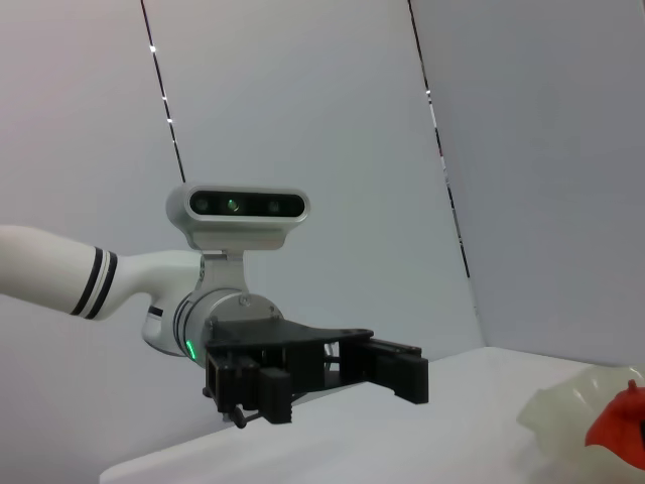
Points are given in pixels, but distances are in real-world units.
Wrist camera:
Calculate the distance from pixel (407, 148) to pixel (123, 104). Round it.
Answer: about 17 in
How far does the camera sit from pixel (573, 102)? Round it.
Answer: about 28 in
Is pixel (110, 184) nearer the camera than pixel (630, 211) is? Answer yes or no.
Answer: no
